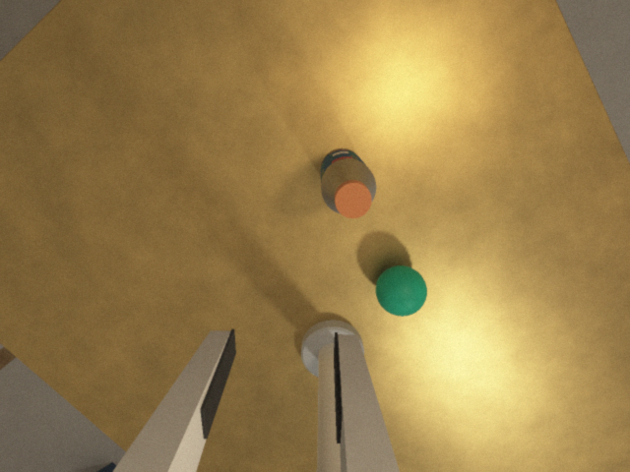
Prompt: Given point (537, 45) and the bottle near (350, 191), return the one closer to the camera.
Response: the bottle near (350, 191)

Prompt: Point (448, 189) vs point (418, 460), which is nearer the lens?
Response: point (448, 189)

Prompt: Estimate depth: the ball near (401, 290). In inches, please.
Response: 17.6 in

